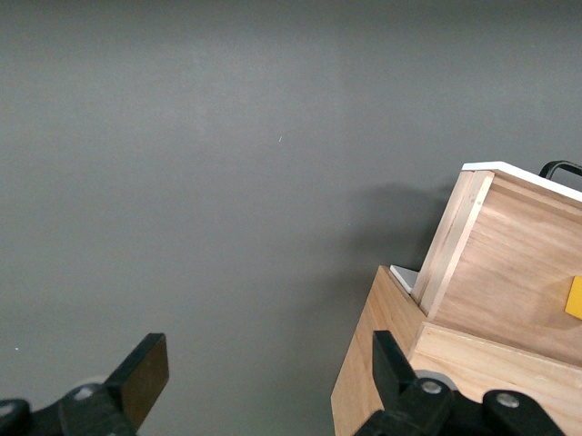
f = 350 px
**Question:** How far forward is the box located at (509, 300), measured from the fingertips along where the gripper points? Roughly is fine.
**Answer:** 29 centimetres along the approach axis.

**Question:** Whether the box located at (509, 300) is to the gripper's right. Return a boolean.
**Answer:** True

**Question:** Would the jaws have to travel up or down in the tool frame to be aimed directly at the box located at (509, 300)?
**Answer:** Go down.

